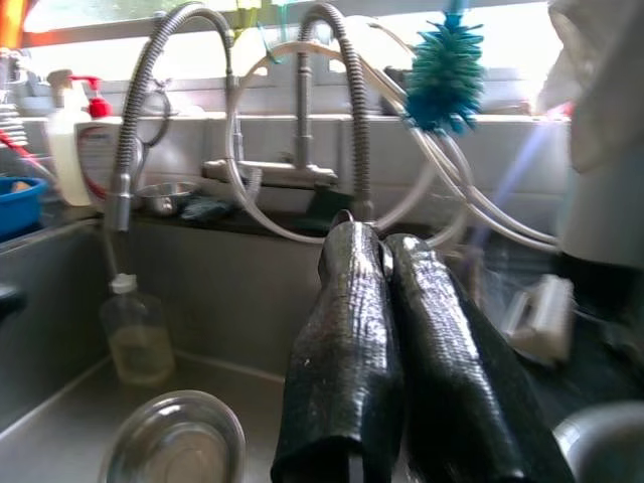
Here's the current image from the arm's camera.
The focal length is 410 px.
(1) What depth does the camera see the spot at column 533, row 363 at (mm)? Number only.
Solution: 249
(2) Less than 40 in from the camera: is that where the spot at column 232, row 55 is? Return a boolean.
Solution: true
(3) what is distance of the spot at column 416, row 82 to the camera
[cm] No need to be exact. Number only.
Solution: 31
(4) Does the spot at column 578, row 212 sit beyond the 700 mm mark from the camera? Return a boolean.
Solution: false
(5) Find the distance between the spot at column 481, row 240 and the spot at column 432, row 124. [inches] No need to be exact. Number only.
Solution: 6
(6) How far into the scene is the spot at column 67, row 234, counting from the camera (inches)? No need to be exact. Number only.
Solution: 22
